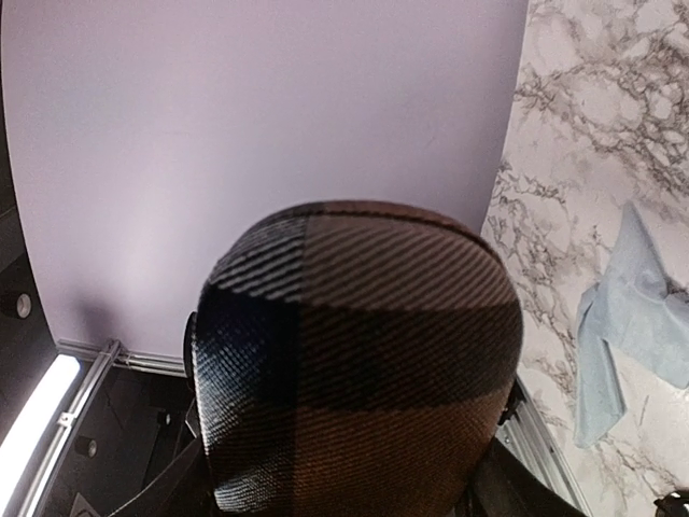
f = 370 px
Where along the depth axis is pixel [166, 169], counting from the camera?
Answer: It's roughly 58.2 cm from the lens.
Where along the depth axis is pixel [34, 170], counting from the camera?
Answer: It's roughly 55.7 cm from the lens.
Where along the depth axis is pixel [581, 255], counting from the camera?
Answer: It's roughly 34.8 cm from the lens.
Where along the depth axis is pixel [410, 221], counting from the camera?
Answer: It's roughly 6.0 cm from the lens.
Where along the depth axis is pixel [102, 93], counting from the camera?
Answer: It's roughly 51.0 cm from the lens.
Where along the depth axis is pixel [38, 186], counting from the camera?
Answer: It's roughly 57.3 cm from the lens.
